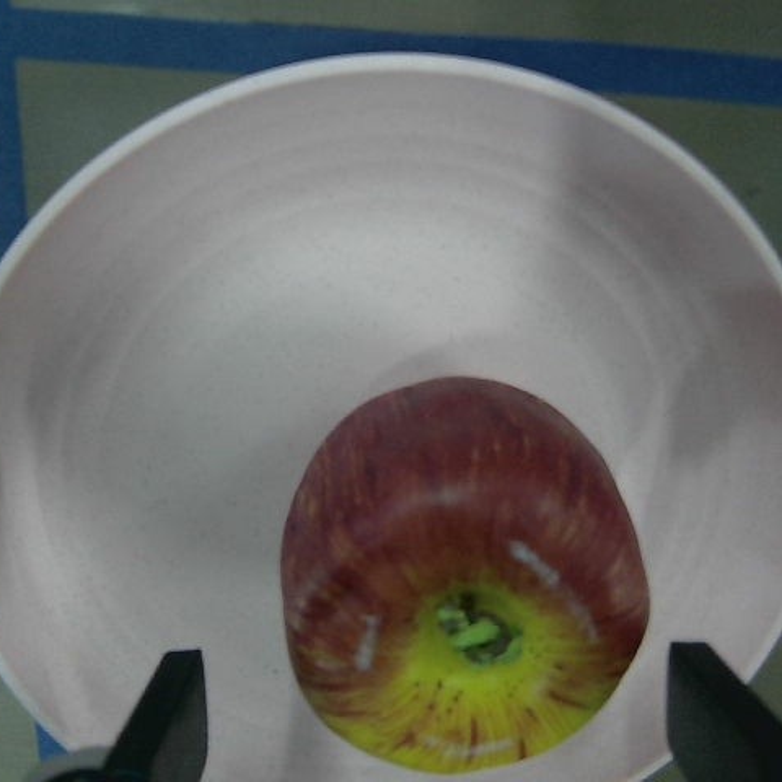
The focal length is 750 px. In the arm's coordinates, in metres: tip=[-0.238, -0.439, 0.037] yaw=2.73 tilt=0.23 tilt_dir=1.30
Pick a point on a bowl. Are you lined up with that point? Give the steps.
Bowl: pixel (336, 232)
Spot straight below the gripper: (429, 664)
Error right in the image ≈ -0.018 m
Error up in the image ≈ 0.086 m
Image right, in the arm's axes = (cos(yaw), sin(yaw)) = (cos(2.73), sin(2.73)) = (-0.916, 0.400)
Image up, in the arm's axes = (-sin(yaw), cos(yaw)) = (-0.400, -0.916)
Move = error right × image right + error up × image up = -0.018 × (-0.916, 0.400) + 0.086 × (-0.400, -0.916) = (-0.018, -0.086) m
New position = tip + move = (-0.238, -0.439) + (-0.018, -0.086) = (-0.256, -0.525) m
Length of the move = √((-0.018)² + (-0.086)²) = 0.088 m
Lined up (within 0.02 m)? 0.088 ≥ 0.02, so no
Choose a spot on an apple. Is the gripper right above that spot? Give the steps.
Apple: pixel (466, 587)
Spot straight below the gripper: (429, 664)
Error right in the image ≈ 0.004 m
Error up in the image ≈ 0.034 m
Image right, in the arm's axes = (cos(yaw), sin(yaw)) = (cos(2.73), sin(2.73)) = (-0.916, 0.400)
Image up, in the arm's axes = (-sin(yaw), cos(yaw)) = (-0.400, -0.916)
Move = error right × image right + error up × image up = 0.004 × (-0.916, 0.400) + 0.034 × (-0.400, -0.916) = (-0.017, -0.030) m
New position = tip + move = (-0.238, -0.439) + (-0.017, -0.030) = (-0.255, -0.469) m
Length of the move = √((-0.017)² + (-0.030)²) = 0.034 m
Lined up (within 0.02 m)? 0.034 ≥ 0.02, so no
